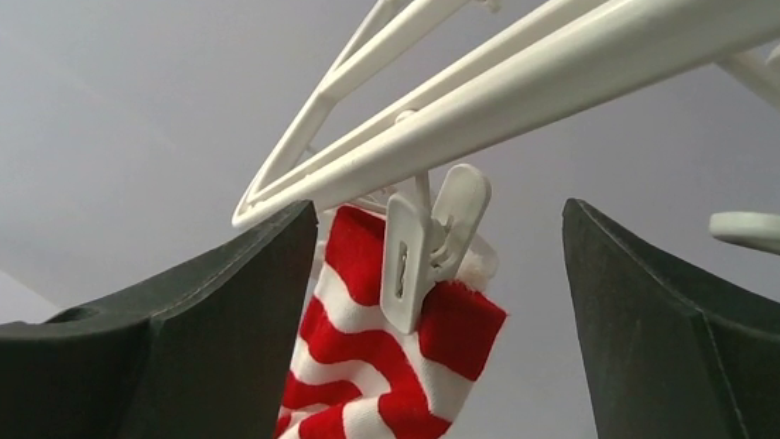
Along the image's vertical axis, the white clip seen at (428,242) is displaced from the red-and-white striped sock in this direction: up.
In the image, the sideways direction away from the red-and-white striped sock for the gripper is right.
